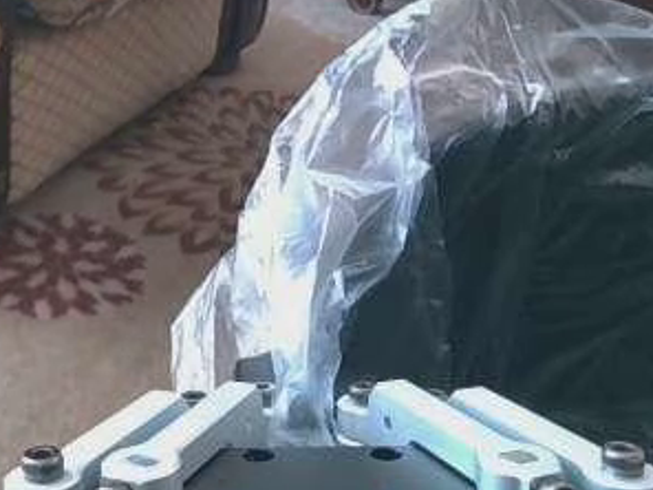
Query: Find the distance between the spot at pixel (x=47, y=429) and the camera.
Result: approximately 0.84 m
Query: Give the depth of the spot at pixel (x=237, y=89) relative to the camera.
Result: approximately 1.58 m
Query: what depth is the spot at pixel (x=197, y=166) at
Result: approximately 1.32 m
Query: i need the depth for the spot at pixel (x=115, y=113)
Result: approximately 1.24 m
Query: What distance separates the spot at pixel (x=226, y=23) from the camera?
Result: approximately 1.52 m
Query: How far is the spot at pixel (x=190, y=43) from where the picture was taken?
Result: approximately 1.40 m
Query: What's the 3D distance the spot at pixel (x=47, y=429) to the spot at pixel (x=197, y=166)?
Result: approximately 0.57 m
